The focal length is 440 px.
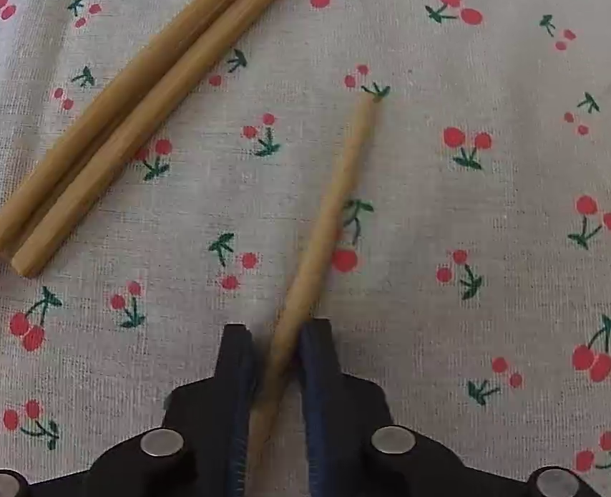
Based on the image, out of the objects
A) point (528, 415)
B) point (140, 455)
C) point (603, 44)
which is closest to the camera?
point (140, 455)

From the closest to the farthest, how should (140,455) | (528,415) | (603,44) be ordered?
(140,455), (528,415), (603,44)

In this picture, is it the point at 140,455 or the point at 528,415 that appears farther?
the point at 528,415

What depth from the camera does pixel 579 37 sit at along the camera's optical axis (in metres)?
0.150

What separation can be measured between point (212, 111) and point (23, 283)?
0.076m

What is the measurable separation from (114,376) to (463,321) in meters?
0.095

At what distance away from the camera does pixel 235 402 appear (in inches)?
3.64

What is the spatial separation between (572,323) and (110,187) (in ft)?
0.447

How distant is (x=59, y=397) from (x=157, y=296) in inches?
1.65

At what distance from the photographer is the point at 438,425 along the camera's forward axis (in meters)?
0.130

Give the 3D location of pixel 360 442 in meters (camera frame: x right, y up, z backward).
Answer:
(0.009, -0.033, -0.084)

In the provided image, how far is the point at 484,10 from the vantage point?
15.2cm

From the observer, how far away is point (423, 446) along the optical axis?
8.0cm

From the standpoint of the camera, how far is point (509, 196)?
142mm

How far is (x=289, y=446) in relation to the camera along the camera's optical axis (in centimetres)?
13.1

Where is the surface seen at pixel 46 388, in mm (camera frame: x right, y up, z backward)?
(-72, -41, -134)

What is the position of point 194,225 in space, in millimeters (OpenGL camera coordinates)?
(-30, 6, -142)

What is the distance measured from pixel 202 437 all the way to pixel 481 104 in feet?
0.390

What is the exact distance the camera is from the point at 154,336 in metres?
0.137

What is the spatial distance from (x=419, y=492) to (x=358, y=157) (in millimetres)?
96

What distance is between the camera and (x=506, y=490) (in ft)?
0.240

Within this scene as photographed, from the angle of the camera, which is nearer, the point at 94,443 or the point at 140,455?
the point at 140,455
